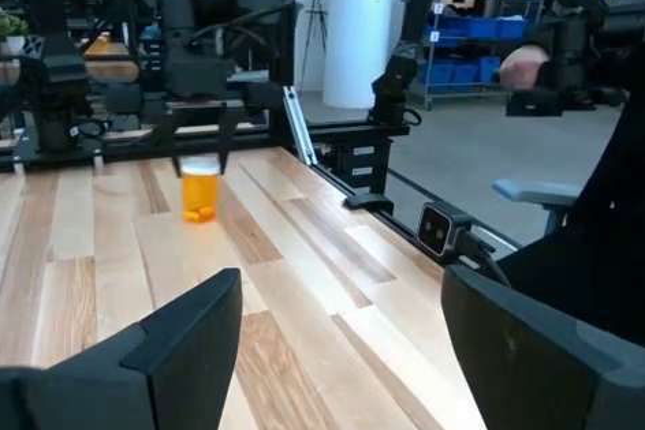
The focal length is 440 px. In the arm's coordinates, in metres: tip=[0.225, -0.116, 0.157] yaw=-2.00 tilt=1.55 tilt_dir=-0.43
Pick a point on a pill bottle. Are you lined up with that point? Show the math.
Pill bottle: at (201, 169)
Where the gripper would land, going straight down: below the image
Gap right in the image: about -0.131 m
Gap up in the image: about 0.403 m
Image right, in the arm's axes = (cos(yaw), sin(yaw)) = (cos(-2.00), sin(-2.00)) = (-0.416, -0.909)
Image up, in the arm's axes = (-sin(yaw), cos(yaw)) = (0.909, -0.416)
Move = gap right * image right + gap up * image up = -0.131 * (-0.416, -0.909) + 0.403 * (0.909, -0.416) = (0.421, -0.049) m
Goal = tip + move = (0.225, -0.116) + (0.421, -0.049) = (0.646, -0.165) m
Distance to move = sqrt(0.421^2 + (-0.049)^2) = 0.424 m
Lined up (within 0.02 m)? 0.424 >= 0.02, so no
